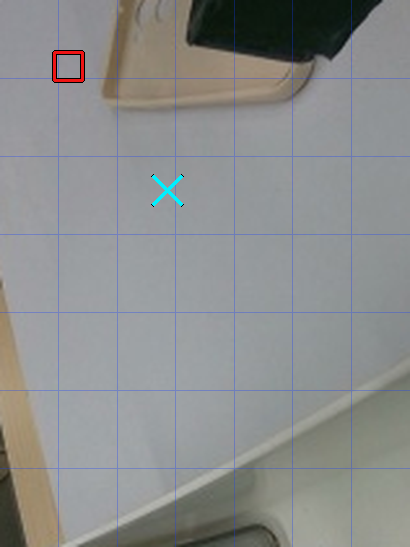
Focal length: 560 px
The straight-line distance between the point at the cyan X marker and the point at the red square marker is 18 centimetres.
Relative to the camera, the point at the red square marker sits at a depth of 46 centimetres.
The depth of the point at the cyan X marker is 35 centimetres.
